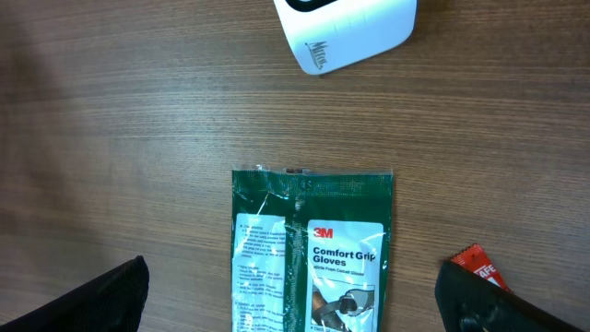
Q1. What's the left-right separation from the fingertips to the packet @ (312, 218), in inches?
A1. It comes to 0.6 in right.

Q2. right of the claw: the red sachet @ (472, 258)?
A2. Yes.

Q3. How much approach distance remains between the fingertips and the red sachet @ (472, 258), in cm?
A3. Approx. 10.5 cm.

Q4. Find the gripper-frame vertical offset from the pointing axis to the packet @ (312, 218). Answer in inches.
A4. Move the gripper 2.8 in down.

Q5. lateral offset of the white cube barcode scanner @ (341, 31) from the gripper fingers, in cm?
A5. Roughly 3.2 cm right.

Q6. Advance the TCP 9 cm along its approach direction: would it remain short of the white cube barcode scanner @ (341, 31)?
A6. Yes.

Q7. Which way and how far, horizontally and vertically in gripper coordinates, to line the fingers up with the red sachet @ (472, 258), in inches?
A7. You'd move 5.4 in right and 3.4 in down.

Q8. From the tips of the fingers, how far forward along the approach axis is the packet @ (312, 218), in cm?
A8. About 13.6 cm, forward only.

